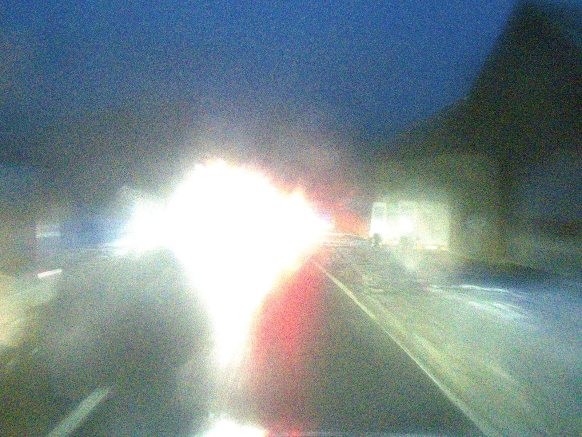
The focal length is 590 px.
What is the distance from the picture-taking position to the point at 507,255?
2290 cm

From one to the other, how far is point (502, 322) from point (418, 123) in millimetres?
23087

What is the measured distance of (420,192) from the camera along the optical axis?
31.5 m

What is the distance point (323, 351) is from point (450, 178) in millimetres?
22211

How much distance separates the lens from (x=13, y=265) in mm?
5364

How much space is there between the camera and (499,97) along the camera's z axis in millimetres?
22778

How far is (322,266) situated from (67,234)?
11.6m

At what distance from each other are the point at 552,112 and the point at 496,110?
388 cm

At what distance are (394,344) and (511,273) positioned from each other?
12.7 meters

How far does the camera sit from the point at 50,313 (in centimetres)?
611

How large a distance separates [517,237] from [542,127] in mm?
4537

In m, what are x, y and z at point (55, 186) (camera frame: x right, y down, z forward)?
(-2.59, -0.33, 6.55)

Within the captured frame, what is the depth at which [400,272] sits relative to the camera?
15.8 m

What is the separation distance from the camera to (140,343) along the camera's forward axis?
707 cm

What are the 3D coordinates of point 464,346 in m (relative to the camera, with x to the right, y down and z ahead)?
(1.93, 1.35, 6.47)

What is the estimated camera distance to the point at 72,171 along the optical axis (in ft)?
21.7

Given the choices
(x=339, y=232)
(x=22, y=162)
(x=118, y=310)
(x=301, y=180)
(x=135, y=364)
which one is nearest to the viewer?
(x=22, y=162)

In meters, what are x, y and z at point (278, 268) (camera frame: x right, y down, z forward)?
(-0.51, 1.95, 24.26)

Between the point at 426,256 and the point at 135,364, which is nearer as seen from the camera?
the point at 135,364

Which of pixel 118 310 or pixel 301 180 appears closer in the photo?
pixel 118 310

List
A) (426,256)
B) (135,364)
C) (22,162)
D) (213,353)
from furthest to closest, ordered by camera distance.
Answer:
(426,256) > (213,353) > (135,364) > (22,162)

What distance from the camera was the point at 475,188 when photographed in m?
24.6

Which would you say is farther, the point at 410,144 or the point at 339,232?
the point at 339,232
